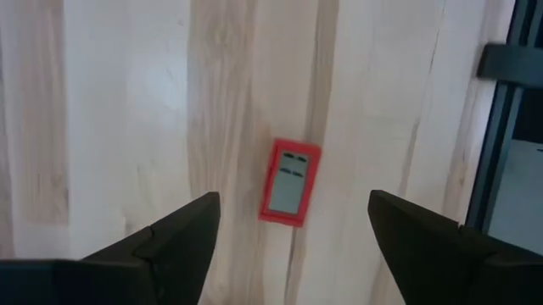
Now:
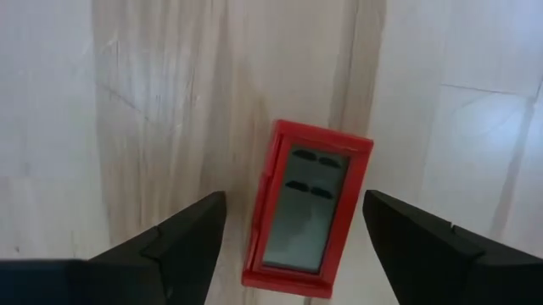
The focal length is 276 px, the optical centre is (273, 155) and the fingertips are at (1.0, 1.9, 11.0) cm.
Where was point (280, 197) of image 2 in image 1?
[277, 177]
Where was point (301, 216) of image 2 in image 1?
[287, 186]
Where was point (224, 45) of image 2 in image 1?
[249, 100]
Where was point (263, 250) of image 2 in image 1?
[268, 203]
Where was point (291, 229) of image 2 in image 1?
[282, 192]
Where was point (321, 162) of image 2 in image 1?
[297, 158]
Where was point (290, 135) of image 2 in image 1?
[281, 146]
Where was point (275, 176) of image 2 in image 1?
[274, 167]
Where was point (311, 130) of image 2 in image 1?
[291, 143]
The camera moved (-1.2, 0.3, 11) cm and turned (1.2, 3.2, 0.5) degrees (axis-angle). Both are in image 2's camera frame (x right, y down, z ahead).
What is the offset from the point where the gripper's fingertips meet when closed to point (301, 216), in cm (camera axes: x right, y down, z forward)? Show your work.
Same point in image 1: (287, 186)
Lens distortion: small
Without the rotation = (287, 186) rotated by (-1.2, -3.2, -0.5) degrees = (272, 192)
Disparity in x = 272 - 301 = -29 px
Pixels from centre = 272 - 273 = -1 px
Depth = (focal length × move right - pixels from centre × move ahead) / disparity = (276 × (-1.2) - (-1) × 11) / (-29) = (-331.2 - (-11)) / (-29) = -320.2 / (-29) = 11.0 cm
Right of the camera = (x - centre x) × depth / focal length = (301 - 273) × 11.0 / 276 = 1.1 cm
Down from the camera = (y - centre y) × depth / focal length = (216 - 155) × 11.0 / 276 = 2.4 cm
Offset = (right, down, depth) - fingertips = (1.1, 2.4, 11.0) - (1.0, 1.9, 11.0) = (0.1, 0.5, 0.0) cm
Would closing now pinch that exact spot? yes
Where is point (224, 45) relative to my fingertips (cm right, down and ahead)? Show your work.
Same point in image 1: (249, 100)
Lens distortion: small
Without the rotation = (249, 100) rotated by (-1.2, -3.2, -0.5) degrees = (233, 106)
Disparity in y = 106 - 45 = 61 px
Pixels from centre = 106 - 155 = -49 px
Depth = (focal length × move down - pixels from centre × move ahead) / disparity = (276 × 0.3 - (-49) × 11) / 61 = (82.8 - (-539)) / 61 = 621.8 / 61 = 10.2 cm
Right of the camera = (x - centre x) × depth / focal length = (224 - 273) × 10.2 / 276 = -1.8 cm
Down from the camera = (y - centre y) × depth / focal length = (45 - 155) × 10.2 / 276 = -4.1 cm
Offset = (right, down, depth) - fingertips = (-1.8, -4.1, 10.2) - (1.0, 1.9, 11.0) = (-2.8, -6.0, -0.8) cm
Would closing now pinch that exact spot? no
